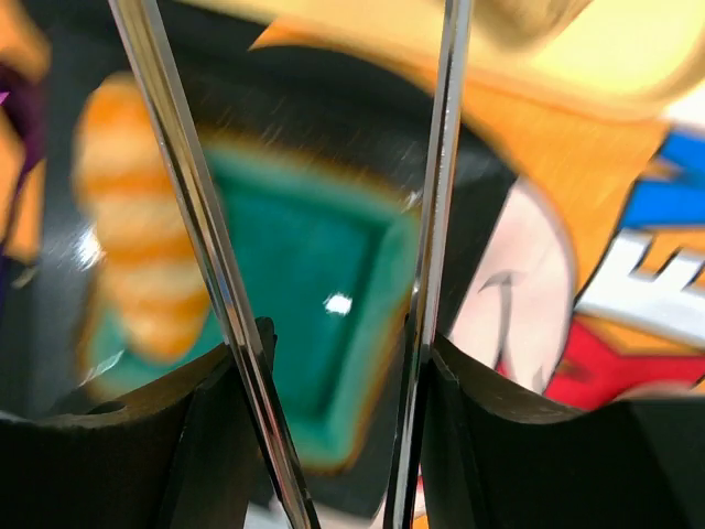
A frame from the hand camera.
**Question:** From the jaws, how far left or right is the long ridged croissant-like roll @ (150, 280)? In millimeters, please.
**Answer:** left 84

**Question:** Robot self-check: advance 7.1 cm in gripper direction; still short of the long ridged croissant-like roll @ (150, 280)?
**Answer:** No

